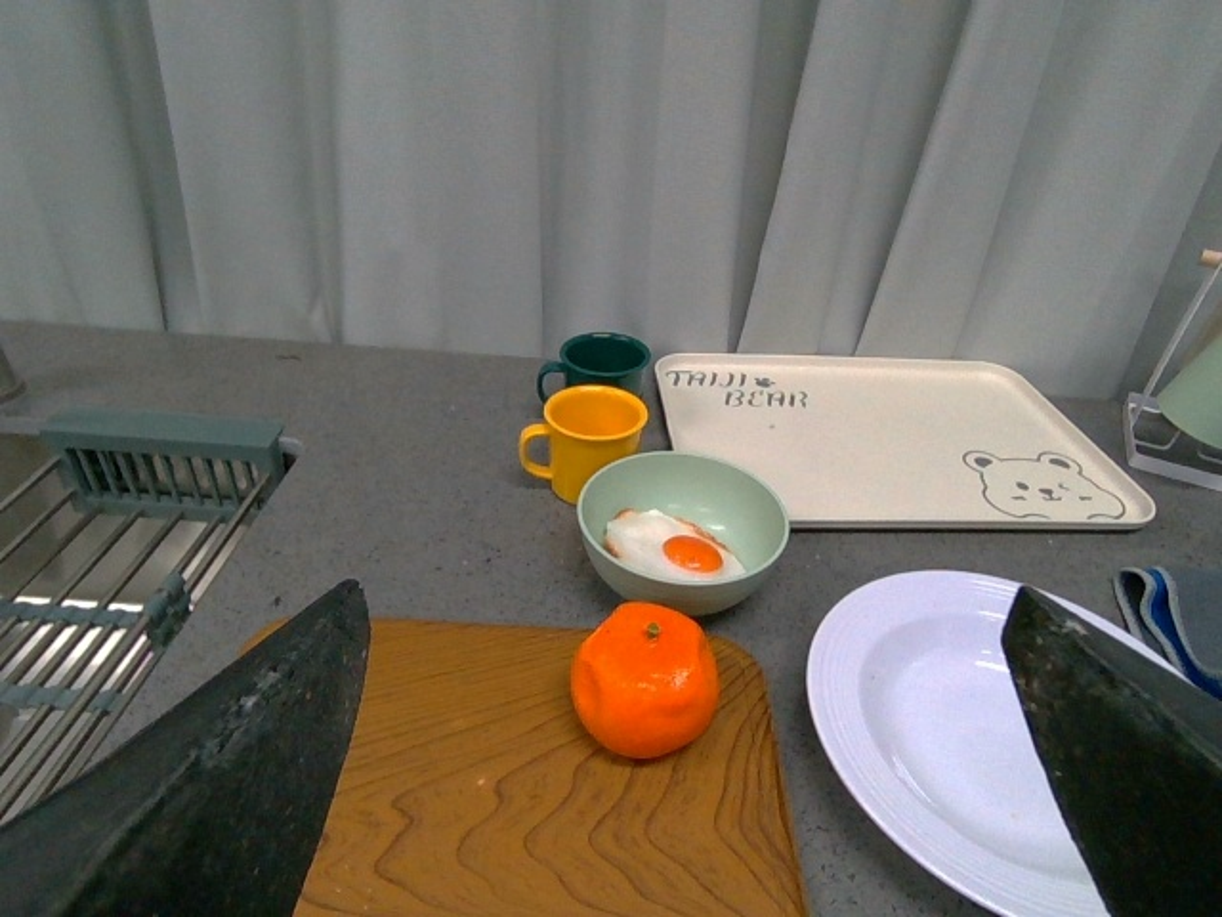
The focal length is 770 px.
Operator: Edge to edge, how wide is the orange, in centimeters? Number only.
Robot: 7.3
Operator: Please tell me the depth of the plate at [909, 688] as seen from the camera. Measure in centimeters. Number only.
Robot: 43.4
